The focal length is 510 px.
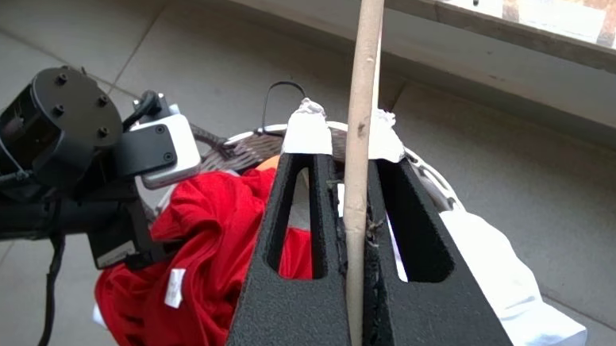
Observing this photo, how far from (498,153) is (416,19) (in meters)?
0.258

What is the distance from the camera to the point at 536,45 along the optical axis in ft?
1.855

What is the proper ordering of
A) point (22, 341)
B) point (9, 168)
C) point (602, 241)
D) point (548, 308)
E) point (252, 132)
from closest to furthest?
point (9, 168) < point (548, 308) < point (252, 132) < point (602, 241) < point (22, 341)

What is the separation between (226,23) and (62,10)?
0.489 m

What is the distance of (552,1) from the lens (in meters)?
0.527

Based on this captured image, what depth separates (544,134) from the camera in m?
0.763

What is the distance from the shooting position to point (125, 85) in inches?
42.89

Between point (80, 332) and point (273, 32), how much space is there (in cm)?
66.6

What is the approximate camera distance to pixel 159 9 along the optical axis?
3.654 feet

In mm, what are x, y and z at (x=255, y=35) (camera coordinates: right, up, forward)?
(-104, 272, 1001)

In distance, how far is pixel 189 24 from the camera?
1.070 m

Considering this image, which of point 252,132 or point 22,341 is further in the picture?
point 22,341

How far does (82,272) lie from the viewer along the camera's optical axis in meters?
0.987

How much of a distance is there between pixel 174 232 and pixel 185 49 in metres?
0.707

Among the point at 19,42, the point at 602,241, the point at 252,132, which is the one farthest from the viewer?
the point at 19,42

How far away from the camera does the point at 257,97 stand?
37.88 inches

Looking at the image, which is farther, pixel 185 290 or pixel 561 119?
pixel 561 119

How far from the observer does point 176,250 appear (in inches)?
16.73

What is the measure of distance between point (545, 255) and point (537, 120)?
0.637ft

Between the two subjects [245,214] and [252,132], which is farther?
[252,132]

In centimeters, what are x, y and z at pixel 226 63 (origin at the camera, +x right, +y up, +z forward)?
(-16.1, 21.7, 100.7)

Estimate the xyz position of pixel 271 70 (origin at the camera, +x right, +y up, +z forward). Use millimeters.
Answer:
(-70, 195, 965)

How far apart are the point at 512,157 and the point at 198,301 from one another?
553 millimetres
